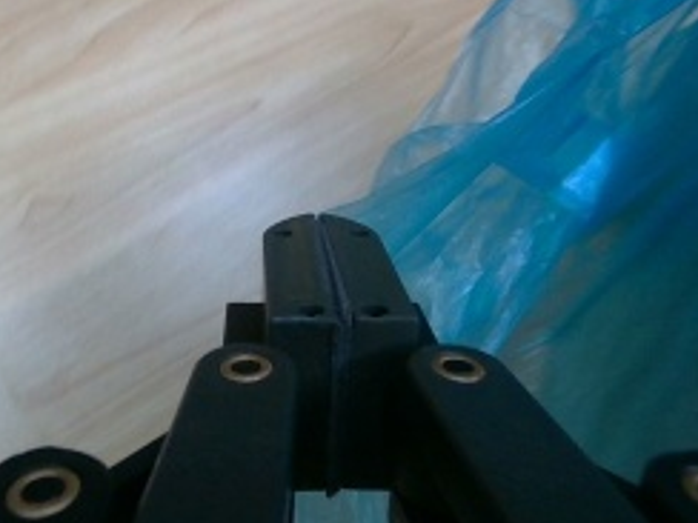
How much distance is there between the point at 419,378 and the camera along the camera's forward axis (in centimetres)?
7.7

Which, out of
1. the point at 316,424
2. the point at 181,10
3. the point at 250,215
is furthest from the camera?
the point at 181,10

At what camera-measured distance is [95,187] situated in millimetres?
222

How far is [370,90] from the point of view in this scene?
28.9 centimetres

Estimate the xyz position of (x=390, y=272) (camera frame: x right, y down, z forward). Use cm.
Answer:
(0.6, 0.2, 9.9)

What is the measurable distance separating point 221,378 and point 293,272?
28 millimetres

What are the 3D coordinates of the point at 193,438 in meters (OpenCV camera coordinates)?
(-0.016, 0.018, 0.062)

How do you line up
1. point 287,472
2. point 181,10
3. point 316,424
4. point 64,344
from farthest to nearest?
1. point 181,10
2. point 64,344
3. point 316,424
4. point 287,472

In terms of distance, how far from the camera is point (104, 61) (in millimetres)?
245

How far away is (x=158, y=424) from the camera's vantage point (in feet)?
0.652

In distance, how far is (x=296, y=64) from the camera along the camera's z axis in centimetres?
28.0

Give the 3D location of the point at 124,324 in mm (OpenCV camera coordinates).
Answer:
(-78, 22, 207)

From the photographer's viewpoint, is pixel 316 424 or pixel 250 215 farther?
pixel 250 215

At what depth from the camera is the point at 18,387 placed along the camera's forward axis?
0.187 meters

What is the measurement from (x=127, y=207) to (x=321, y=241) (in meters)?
0.131

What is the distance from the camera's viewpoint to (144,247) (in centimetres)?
22.0

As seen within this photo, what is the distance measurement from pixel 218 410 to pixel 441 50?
0.925 ft

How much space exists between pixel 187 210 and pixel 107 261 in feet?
0.121

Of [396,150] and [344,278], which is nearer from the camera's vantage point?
[344,278]

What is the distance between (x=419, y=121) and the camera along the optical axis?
0.291 metres

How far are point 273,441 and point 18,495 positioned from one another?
25mm

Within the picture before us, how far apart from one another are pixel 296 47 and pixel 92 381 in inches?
6.89
